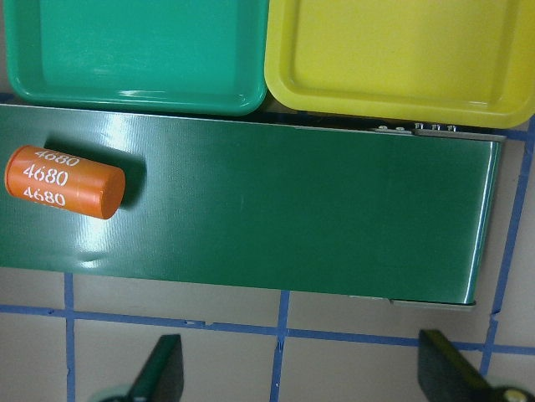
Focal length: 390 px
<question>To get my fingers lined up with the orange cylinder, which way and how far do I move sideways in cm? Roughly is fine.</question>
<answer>For the orange cylinder: 20 cm to the left.</answer>
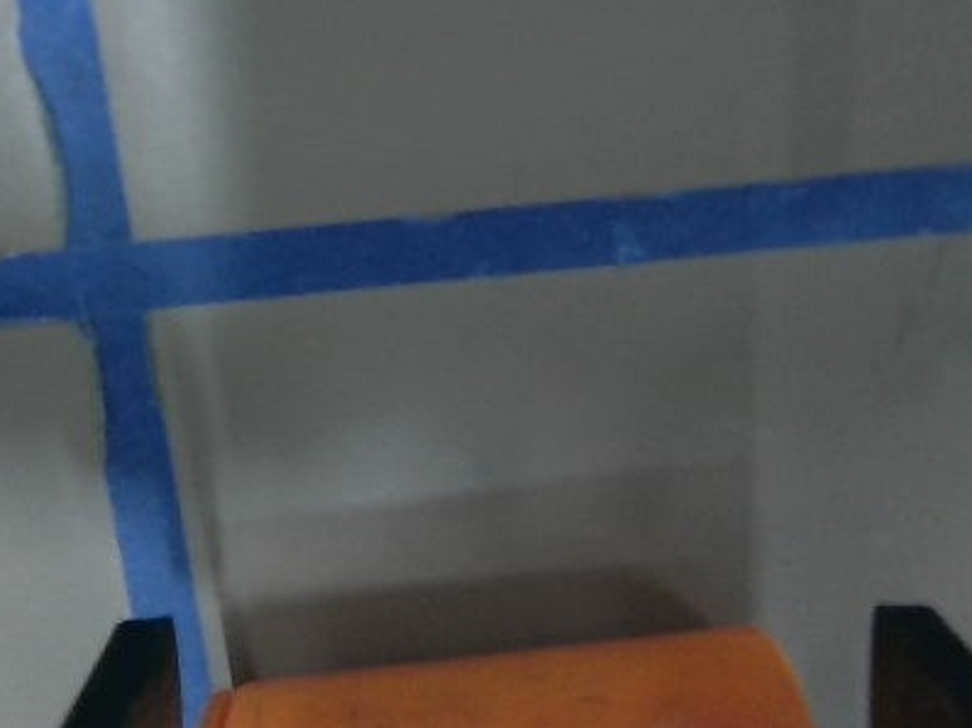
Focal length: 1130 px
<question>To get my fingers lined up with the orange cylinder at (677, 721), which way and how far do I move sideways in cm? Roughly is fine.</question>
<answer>For the orange cylinder: 2 cm to the right.</answer>
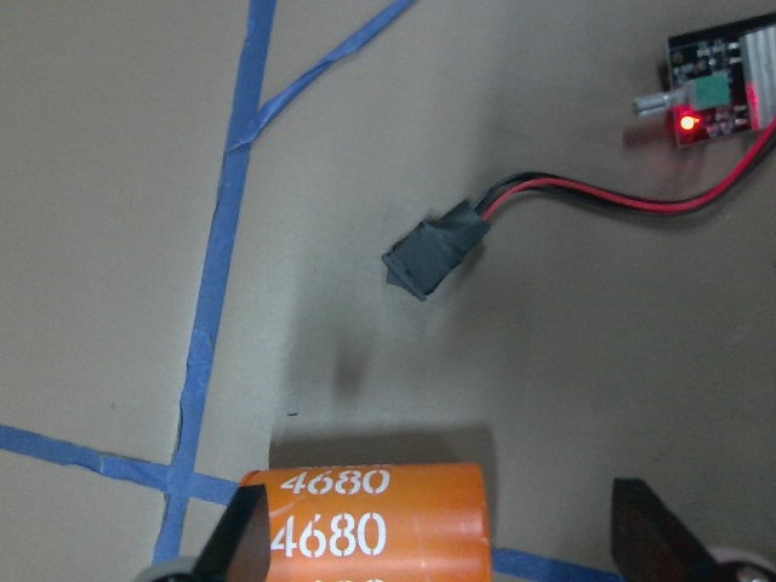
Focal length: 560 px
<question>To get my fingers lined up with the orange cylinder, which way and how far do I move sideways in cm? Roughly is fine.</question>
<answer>For the orange cylinder: 2 cm to the left.</answer>
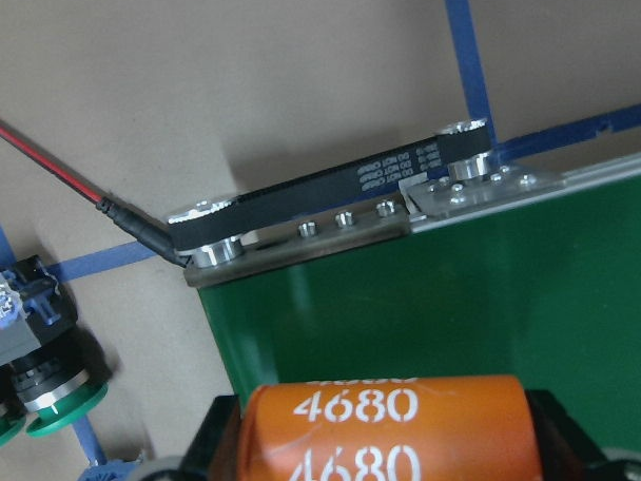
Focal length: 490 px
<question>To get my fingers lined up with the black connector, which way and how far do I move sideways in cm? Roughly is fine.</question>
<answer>For the black connector: 10 cm to the left.</answer>
